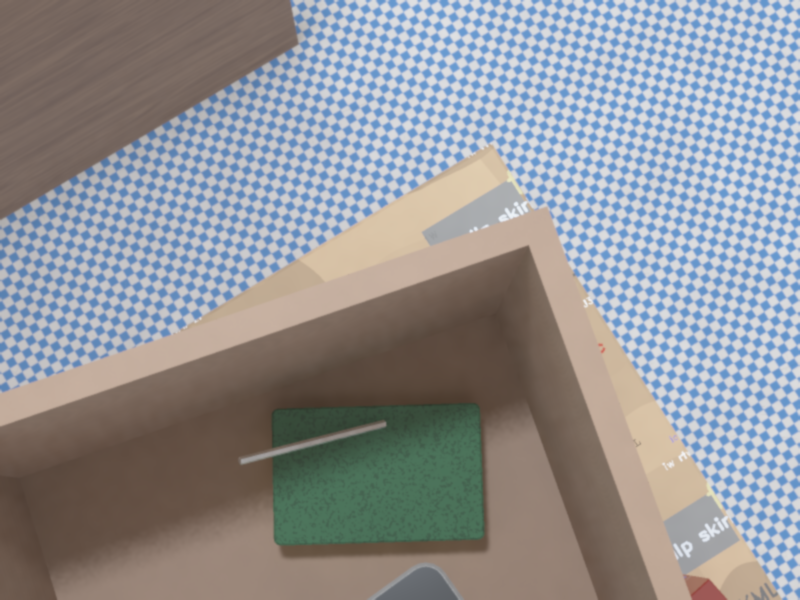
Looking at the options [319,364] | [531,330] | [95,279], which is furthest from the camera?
[95,279]

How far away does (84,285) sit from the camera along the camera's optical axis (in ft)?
5.11

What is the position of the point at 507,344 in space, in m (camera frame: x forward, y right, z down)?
(0.873, 0.059, 0.024)

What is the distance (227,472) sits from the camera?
86.8cm

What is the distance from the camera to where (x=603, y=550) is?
76.5cm

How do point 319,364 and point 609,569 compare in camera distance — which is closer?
point 609,569

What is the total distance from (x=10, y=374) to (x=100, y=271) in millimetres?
131

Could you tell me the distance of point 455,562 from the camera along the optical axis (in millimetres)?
862

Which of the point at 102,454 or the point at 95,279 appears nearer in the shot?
the point at 102,454

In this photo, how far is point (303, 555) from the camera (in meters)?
0.86

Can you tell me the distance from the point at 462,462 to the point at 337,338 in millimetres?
130

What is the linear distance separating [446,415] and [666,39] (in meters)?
0.85

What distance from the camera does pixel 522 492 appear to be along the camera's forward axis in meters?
0.87

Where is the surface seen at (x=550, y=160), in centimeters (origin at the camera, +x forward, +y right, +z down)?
(157.7, 14.8, -13.8)

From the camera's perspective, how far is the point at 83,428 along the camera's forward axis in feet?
2.47

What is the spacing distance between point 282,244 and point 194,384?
833 millimetres

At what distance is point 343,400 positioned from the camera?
2.866ft
